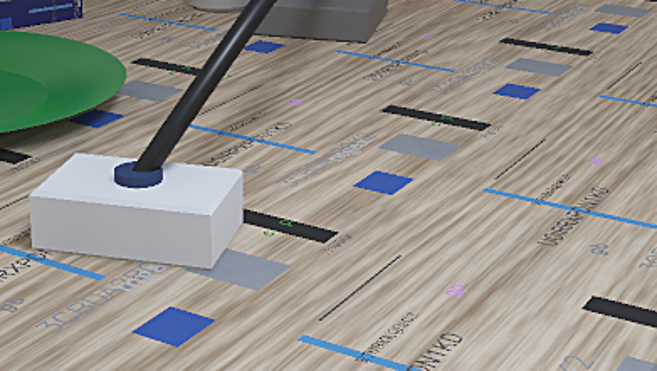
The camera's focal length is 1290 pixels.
Comparing how far pixel (2, 2) and pixel (249, 167) are from the camera, the farther is pixel (2, 2).
Measured from the camera, pixel (237, 0) is 102cm away.
In camera coordinates, pixel (177, 113) has a depth of 60cm.
The 3D distance between pixel (94, 237) and pixel (237, 0) comes to 47cm.
Compared with pixel (94, 237), pixel (89, 5) is farther from the lens by 45cm.
